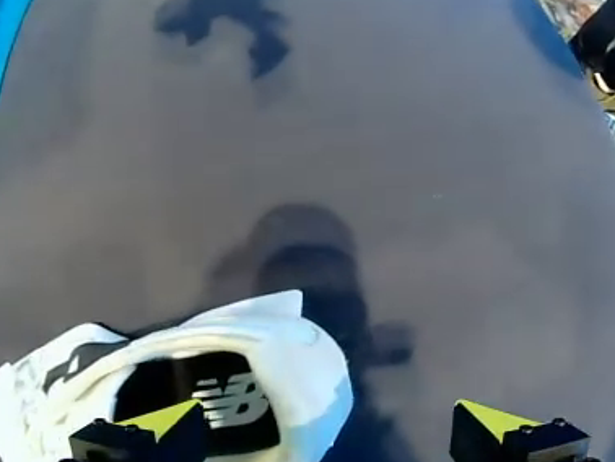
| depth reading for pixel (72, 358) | 15.9 cm |
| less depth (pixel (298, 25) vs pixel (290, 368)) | pixel (290, 368) |
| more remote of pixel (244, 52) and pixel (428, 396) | pixel (244, 52) |
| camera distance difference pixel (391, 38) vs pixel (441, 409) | 5.7 cm |
